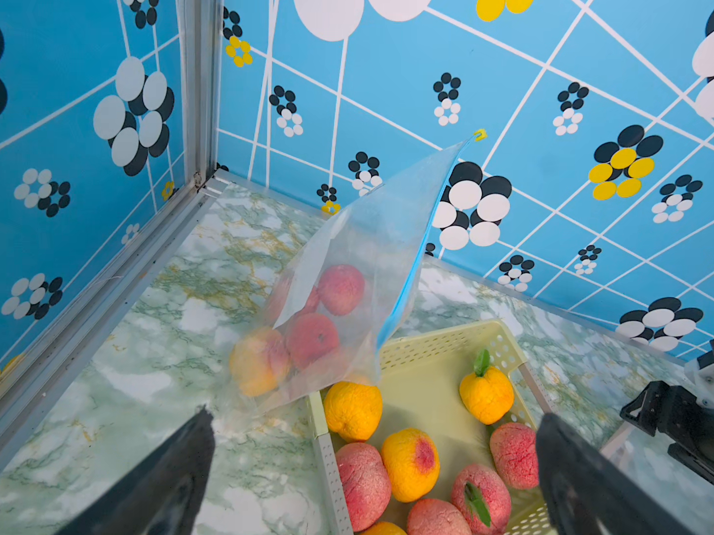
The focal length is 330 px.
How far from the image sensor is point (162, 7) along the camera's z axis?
37.2cm

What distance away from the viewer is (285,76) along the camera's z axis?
486 mm

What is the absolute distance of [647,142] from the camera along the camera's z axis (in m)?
0.459

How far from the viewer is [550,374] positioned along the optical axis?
57.4 centimetres

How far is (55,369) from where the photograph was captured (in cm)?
35.8

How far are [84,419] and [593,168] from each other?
0.710m

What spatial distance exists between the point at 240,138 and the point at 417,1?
1.126 feet

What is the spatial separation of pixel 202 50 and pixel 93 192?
23.1cm

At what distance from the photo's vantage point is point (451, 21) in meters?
0.402

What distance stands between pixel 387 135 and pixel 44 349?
0.494 m

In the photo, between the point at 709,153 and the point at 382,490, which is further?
the point at 709,153

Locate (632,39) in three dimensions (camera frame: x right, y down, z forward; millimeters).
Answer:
(342, -265, 379)

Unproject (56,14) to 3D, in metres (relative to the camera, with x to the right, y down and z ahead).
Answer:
(-0.245, -0.193, 0.266)

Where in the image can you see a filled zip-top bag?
[357,271]

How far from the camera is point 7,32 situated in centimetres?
24.0

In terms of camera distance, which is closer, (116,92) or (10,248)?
(10,248)

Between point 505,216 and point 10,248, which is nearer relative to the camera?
point 10,248

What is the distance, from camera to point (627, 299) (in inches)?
26.29
